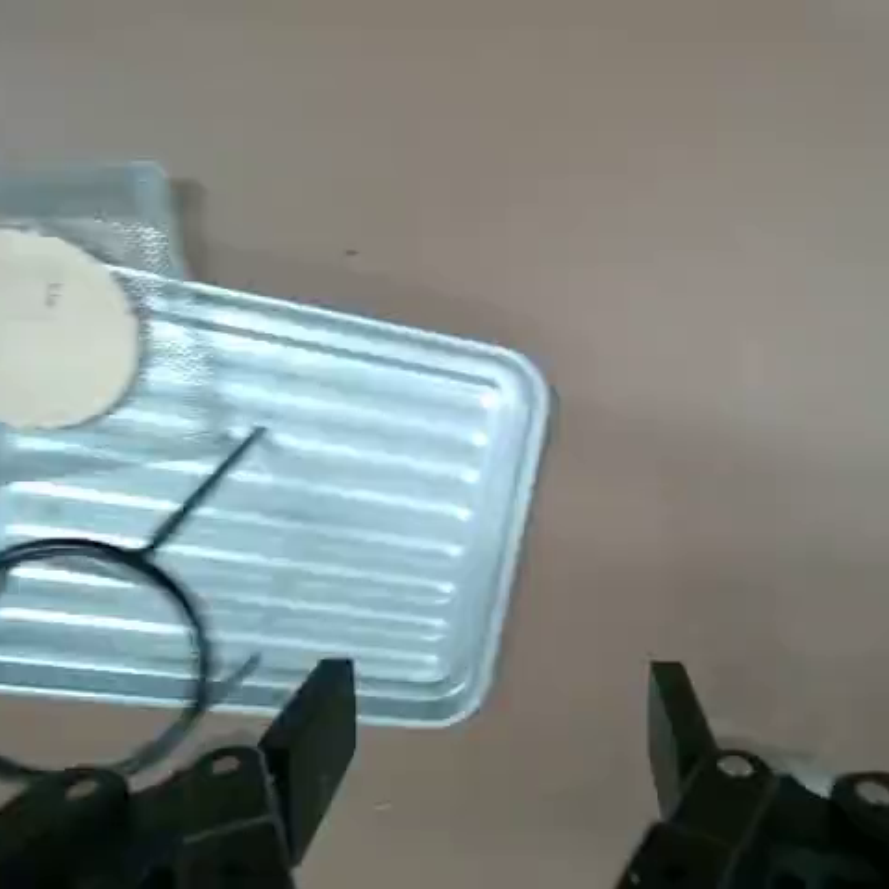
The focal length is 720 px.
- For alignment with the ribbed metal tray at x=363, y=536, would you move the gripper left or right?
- Left.
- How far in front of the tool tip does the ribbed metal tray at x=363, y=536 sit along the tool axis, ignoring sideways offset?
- 0.199 m.
